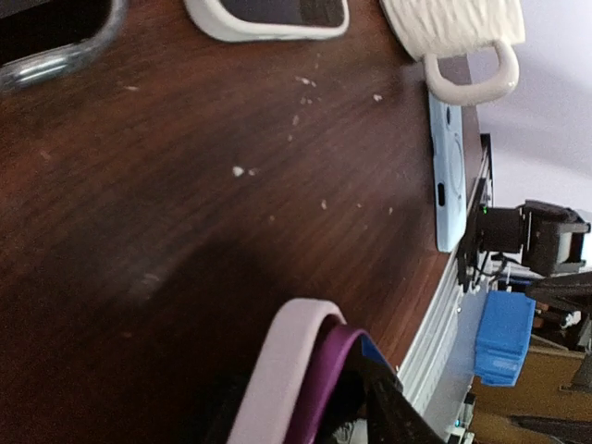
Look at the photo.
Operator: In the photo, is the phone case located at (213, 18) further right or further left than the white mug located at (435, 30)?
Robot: left
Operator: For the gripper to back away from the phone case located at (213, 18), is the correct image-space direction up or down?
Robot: down
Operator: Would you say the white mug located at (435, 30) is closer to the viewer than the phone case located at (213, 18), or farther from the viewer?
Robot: farther
